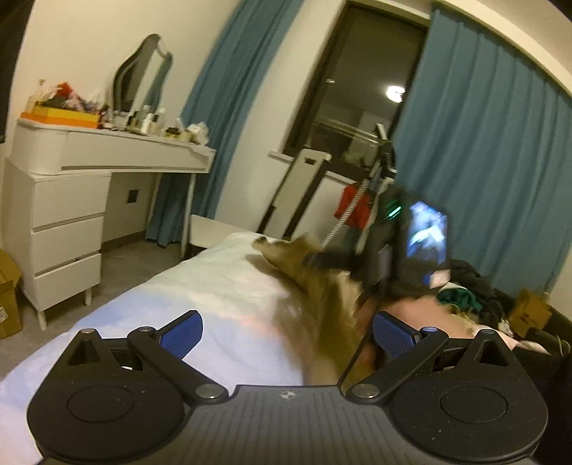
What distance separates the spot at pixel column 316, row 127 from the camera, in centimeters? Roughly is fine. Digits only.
173
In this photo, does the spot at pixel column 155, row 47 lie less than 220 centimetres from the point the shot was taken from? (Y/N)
Y
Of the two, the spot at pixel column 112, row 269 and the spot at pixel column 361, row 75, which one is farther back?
spot at pixel column 361, row 75
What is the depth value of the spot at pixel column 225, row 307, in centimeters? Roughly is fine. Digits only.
33
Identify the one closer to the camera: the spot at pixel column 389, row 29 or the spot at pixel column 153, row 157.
spot at pixel column 153, row 157
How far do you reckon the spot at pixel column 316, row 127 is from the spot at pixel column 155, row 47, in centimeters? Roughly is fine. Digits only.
120
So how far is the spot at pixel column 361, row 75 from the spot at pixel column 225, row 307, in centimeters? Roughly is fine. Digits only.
191
